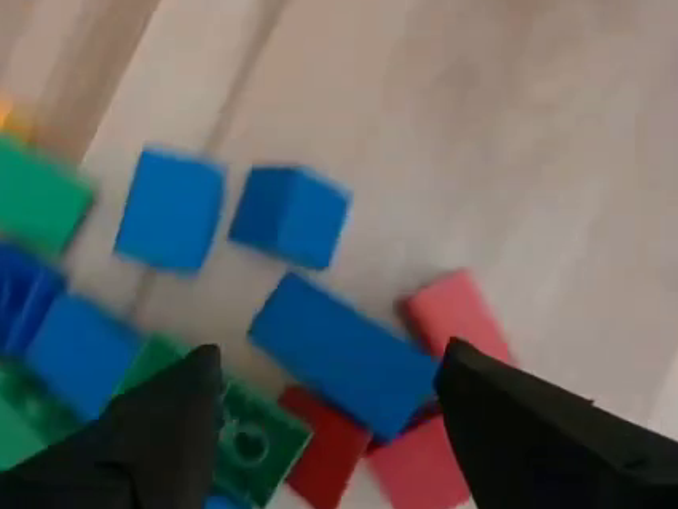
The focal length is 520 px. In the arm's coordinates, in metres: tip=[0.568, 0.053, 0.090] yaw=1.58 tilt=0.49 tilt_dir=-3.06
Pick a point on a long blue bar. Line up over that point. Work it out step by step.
Long blue bar: pixel (342, 353)
Spot straight below the gripper: (317, 355)
Error right in the image ≈ 0.008 m
Error up in the image ≈ 0.001 m
Image right, in the arm's axes = (cos(yaw), sin(yaw)) = (cos(1.58), sin(1.58)) = (-0.009, 1.000)
Image up, in the arm's axes = (-sin(yaw), cos(yaw)) = (-1.000, -0.009)
Move = error right × image right + error up × image up = 0.008 × (-0.009, 1.000) + 0.001 × (-1.000, -0.009) = (-0.001, 0.008) m
Goal = tip + move = (0.568, 0.053) + (-0.001, 0.008) = (0.567, 0.061) m
Length of the move = √((-0.001)² + 0.008²) = 0.008 m
Lined up before the move (within 0.02 m)? 0.008 < 0.02, so yes
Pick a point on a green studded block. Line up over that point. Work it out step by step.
Green studded block: pixel (254, 441)
Spot straight below the gripper: (317, 355)
Error right in the image ≈ -0.021 m
Error up in the image ≈ -0.027 m
Image right, in the arm's axes = (cos(yaw), sin(yaw)) = (cos(1.58), sin(1.58)) = (-0.009, 1.000)
Image up, in the arm's axes = (-sin(yaw), cos(yaw)) = (-1.000, -0.009)
Move = error right × image right + error up × image up = -0.021 × (-0.009, 1.000) + (-0.027) × (-1.000, -0.009) = (0.027, -0.021) m
Goal = tip + move = (0.568, 0.053) + (0.027, -0.021) = (0.595, 0.032) m
Length of the move = √(0.027² + (-0.021)²) = 0.034 m
Lined up before the move (within 0.02 m)? 0.034 ≥ 0.02, so no
